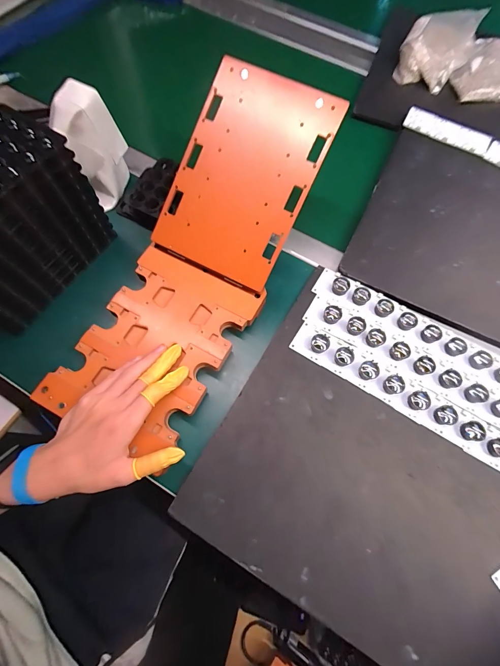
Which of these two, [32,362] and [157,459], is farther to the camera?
[32,362]

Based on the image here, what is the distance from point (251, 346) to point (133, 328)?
0.490ft

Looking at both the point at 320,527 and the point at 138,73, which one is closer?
the point at 320,527

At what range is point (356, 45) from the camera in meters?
0.63

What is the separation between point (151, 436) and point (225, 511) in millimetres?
113

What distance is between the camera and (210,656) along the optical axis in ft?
2.39

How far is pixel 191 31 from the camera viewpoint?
709 millimetres

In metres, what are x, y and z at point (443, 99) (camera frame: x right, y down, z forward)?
(0.357, -0.432, 0.588)

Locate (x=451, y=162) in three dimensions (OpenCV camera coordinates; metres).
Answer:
(0.326, -0.277, 0.517)

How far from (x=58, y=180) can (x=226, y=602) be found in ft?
2.99

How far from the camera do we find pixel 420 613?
0.32m

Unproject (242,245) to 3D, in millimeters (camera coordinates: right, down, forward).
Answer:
(-9, -107, 391)

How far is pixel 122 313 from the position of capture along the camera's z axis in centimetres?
39.5

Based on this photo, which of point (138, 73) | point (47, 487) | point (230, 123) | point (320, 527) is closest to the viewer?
point (47, 487)

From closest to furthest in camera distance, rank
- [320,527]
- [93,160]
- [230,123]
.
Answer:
1. [320,527]
2. [230,123]
3. [93,160]

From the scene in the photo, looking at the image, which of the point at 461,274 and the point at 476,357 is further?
the point at 461,274

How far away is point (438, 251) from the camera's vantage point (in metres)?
0.46

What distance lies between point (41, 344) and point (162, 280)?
180mm

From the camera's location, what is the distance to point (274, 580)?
323 millimetres

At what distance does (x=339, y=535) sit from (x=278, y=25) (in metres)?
0.90

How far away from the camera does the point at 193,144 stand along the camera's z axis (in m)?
0.39

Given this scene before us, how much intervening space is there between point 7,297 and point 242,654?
34.87 inches

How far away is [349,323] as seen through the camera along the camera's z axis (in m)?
0.42
